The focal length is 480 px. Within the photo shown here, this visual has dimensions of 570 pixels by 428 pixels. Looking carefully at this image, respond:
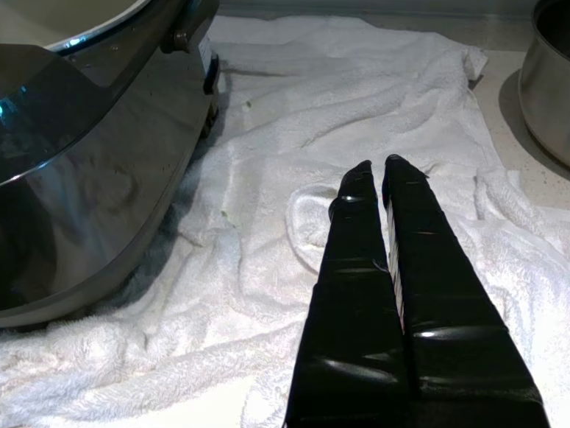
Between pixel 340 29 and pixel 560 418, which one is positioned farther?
pixel 340 29

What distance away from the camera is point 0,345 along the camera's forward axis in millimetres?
320

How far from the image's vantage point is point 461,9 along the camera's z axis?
613mm

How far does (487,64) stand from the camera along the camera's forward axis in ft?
1.678

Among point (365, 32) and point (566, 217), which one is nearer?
point (566, 217)

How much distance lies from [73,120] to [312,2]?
0.496 meters

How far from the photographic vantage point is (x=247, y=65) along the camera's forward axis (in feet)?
1.797

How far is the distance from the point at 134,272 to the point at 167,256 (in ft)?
0.082

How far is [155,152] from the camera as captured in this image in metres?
0.325

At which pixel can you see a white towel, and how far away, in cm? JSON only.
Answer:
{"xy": [348, 106], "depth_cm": 46.8}

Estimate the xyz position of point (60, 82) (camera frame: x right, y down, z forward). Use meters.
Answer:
(-0.104, -0.062, 0.233)

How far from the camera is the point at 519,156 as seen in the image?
41.0 centimetres

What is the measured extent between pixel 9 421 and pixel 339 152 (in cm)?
30.5

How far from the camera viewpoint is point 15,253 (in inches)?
10.40

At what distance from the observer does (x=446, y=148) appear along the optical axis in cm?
42.2

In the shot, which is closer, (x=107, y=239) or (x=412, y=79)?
(x=107, y=239)

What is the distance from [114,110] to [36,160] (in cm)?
5.4

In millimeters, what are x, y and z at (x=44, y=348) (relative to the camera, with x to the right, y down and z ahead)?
(-147, 82, 316)
